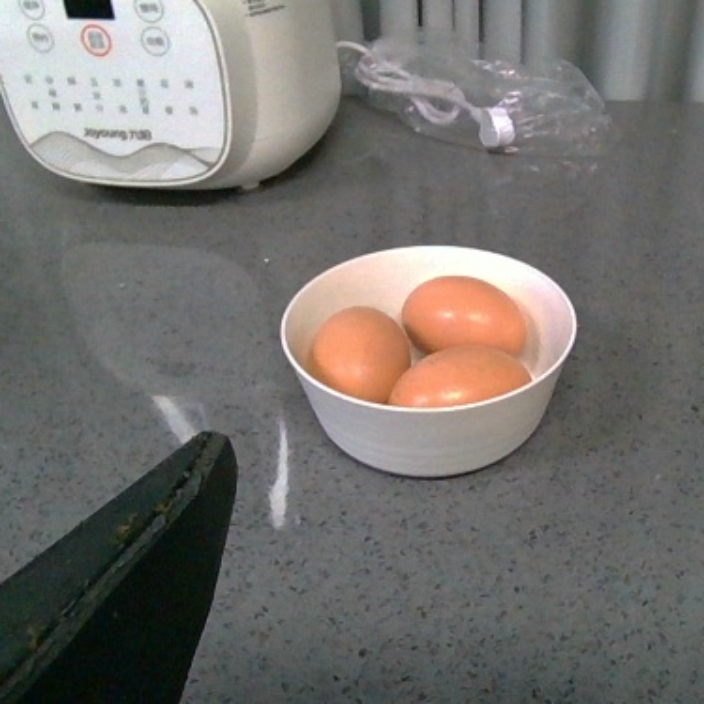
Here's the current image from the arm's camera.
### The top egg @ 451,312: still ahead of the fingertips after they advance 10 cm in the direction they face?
Yep.

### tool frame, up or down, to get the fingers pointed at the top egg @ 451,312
In the gripper's own frame, the vertical direction toward the top egg @ 451,312 is down.

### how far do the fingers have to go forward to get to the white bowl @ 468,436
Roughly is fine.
That'd be 13 cm.

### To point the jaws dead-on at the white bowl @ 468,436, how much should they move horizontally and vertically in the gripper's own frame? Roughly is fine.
Move the gripper 1 cm left and 11 cm down.

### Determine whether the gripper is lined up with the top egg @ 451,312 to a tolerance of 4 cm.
Nope.

